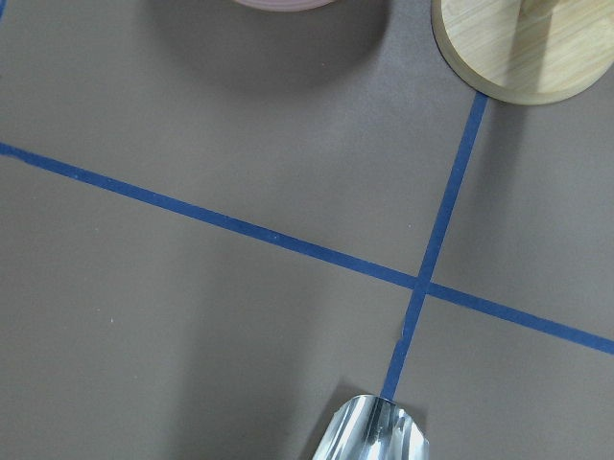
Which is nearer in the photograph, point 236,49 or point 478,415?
point 478,415

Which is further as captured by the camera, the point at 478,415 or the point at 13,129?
the point at 13,129

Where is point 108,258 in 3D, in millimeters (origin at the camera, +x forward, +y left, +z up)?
(351, 157, -24)

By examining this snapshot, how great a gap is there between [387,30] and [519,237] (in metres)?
0.19

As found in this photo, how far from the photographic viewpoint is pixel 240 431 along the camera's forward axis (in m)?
0.34

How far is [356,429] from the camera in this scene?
0.31 meters

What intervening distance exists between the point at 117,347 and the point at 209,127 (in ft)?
0.62

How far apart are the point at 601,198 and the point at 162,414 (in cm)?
37.6

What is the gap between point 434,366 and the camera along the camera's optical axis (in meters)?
0.34

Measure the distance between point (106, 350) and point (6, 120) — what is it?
0.675 feet

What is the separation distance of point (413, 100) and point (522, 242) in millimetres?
139

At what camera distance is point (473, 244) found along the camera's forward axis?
340mm

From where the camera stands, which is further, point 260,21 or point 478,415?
point 260,21

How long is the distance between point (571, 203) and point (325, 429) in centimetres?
25.6

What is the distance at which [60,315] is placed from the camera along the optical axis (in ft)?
1.15

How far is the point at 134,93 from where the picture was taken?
1.179ft

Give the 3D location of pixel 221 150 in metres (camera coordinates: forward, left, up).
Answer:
(0.353, 0.069, 0.062)

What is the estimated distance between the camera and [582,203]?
339mm

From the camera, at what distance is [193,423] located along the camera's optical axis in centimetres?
34.0

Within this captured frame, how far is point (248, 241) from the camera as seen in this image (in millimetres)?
348

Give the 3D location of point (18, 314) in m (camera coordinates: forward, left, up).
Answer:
(0.350, 0.229, -0.069)
